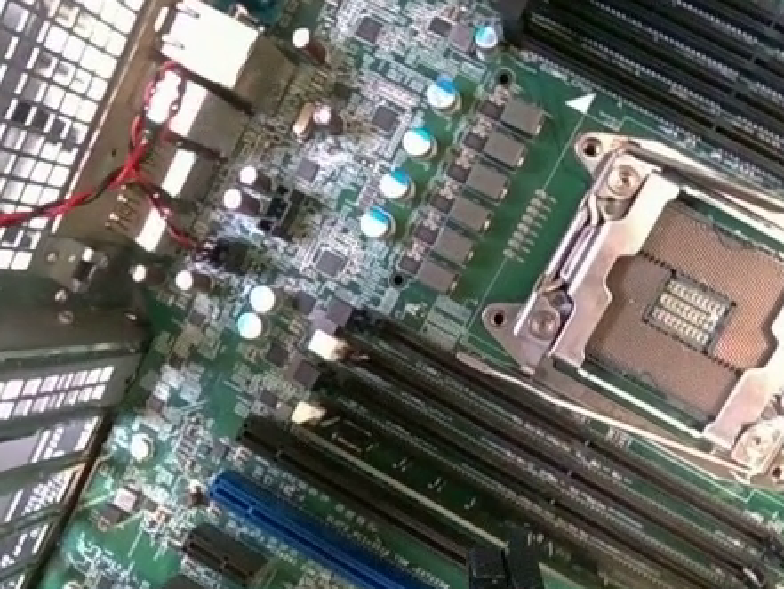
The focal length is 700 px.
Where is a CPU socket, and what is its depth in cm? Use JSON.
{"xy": [694, 305], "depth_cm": 20.1}
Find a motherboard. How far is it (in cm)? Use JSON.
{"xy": [612, 273], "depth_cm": 20.1}
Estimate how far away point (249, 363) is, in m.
0.22
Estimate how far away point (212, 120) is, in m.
0.20
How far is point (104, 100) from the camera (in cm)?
18.1
